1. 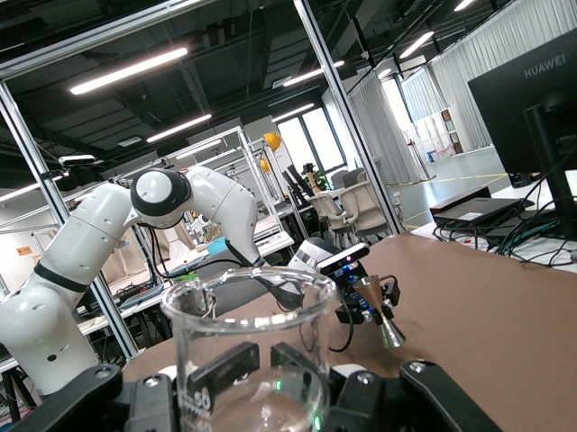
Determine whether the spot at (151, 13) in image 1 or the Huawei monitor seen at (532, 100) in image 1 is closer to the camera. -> The nearer one is the Huawei monitor seen at (532, 100) in image 1.
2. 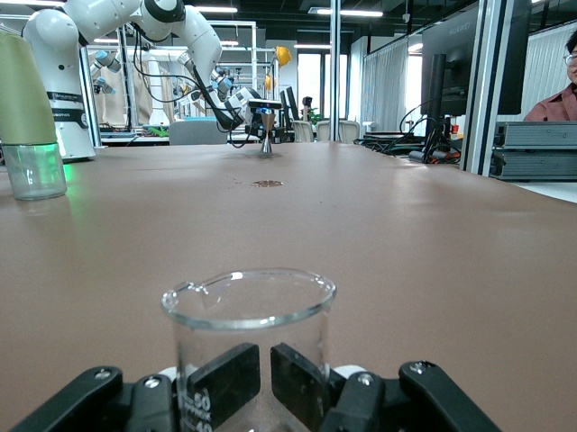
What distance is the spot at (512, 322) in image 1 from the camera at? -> 24.3 inches, roughly.
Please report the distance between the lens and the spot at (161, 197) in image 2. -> Depth: 22.0 inches.
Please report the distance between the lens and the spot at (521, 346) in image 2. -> It's about 7.4 inches away.
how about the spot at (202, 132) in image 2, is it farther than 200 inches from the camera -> no
